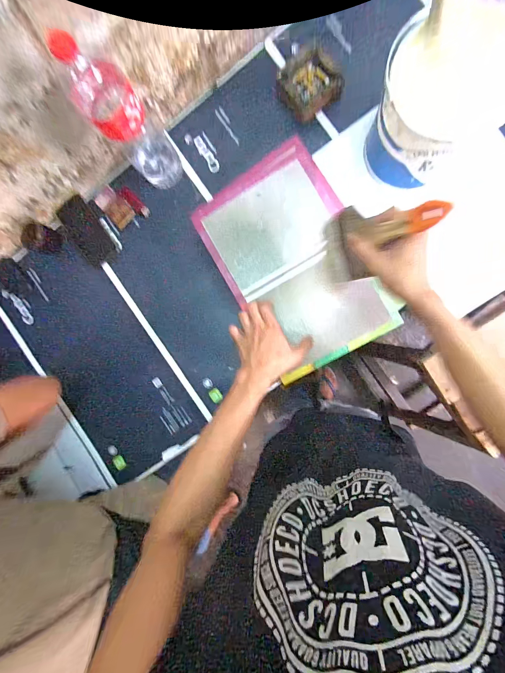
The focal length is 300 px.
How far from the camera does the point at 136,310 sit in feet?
2.372

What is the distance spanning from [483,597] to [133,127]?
699 mm

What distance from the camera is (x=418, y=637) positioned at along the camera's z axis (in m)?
0.181

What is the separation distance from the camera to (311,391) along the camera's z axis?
1392mm

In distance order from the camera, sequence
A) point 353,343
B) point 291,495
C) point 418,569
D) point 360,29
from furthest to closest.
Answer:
point 360,29 > point 353,343 > point 291,495 > point 418,569

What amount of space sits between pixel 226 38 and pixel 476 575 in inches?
36.52

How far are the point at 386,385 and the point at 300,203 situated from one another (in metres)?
1.000

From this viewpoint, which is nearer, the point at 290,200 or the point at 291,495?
the point at 291,495

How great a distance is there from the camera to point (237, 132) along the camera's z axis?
0.680 meters

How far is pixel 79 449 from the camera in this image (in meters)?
0.738

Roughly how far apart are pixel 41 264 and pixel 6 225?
104 millimetres

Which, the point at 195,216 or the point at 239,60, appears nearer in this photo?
the point at 195,216

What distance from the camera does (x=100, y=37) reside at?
1.618ft

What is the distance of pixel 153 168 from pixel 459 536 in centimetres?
81.3

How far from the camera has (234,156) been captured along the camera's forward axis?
680 millimetres

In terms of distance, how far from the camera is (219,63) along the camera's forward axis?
663 mm

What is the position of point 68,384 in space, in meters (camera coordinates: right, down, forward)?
(-0.462, 0.119, 0.751)

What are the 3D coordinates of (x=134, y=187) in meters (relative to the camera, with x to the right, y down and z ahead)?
(-0.271, -0.344, 0.691)

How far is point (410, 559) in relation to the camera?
23.6 cm

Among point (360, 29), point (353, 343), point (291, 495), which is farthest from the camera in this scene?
point (360, 29)

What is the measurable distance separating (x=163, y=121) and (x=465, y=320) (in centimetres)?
90.5

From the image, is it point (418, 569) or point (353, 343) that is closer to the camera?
point (418, 569)

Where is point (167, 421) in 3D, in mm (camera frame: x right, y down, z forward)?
(-198, 198, 699)
